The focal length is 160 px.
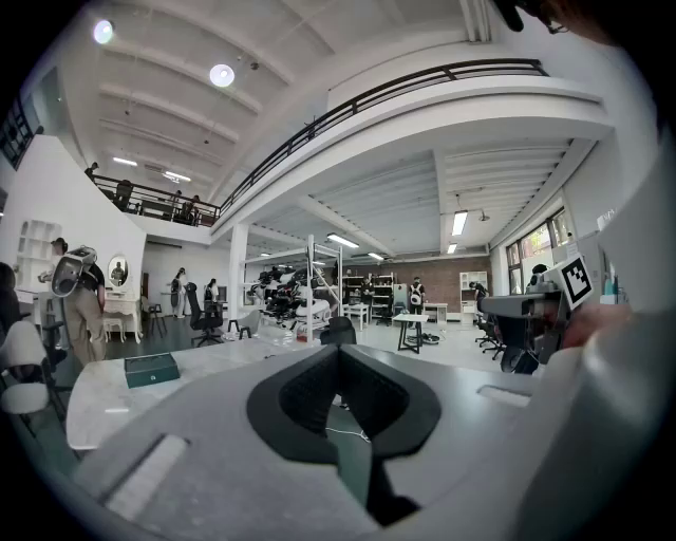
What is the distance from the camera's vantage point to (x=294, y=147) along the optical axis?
96.65 inches

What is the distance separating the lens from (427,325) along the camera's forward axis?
16.392 feet

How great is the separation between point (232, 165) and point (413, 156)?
5.747 metres

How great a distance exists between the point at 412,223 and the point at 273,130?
4.226m

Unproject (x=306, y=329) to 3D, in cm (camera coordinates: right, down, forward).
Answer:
(-33.1, 65.6, 163.2)

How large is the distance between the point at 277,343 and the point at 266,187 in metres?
2.438

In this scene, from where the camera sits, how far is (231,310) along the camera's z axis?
272.3cm

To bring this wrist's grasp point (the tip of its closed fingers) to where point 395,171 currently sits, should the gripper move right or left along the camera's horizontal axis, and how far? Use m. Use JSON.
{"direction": "right", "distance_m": 0.776}

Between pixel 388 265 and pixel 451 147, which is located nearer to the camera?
pixel 451 147

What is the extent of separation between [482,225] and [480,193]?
1.728 meters

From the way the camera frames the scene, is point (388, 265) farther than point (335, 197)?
Yes

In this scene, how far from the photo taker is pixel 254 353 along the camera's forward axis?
2.986 feet

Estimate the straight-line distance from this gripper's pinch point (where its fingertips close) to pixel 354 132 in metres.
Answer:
1.922

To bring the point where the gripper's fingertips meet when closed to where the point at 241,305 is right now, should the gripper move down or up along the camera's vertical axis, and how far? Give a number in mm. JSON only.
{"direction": "down", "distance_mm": 709}

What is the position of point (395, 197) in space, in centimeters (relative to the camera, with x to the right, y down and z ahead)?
(99.5, -122.5, 252.9)

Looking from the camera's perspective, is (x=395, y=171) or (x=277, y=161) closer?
(x=395, y=171)

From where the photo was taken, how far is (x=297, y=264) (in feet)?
10.228

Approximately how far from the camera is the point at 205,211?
454.4 cm

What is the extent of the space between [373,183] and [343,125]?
100.8 centimetres

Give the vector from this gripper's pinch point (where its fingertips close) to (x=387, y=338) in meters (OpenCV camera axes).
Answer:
(1.339, 1.876, 3.937)

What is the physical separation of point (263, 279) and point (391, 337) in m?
3.680

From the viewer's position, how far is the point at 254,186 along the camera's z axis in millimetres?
2379

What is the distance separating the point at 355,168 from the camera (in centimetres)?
154.9

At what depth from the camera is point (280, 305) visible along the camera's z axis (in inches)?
78.45

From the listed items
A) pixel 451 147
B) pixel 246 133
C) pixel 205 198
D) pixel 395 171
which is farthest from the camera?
pixel 205 198

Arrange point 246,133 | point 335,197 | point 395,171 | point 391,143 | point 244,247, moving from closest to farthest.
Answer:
point 391,143
point 395,171
point 335,197
point 244,247
point 246,133

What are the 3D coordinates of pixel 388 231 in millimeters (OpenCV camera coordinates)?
(1370, -984, 4171)
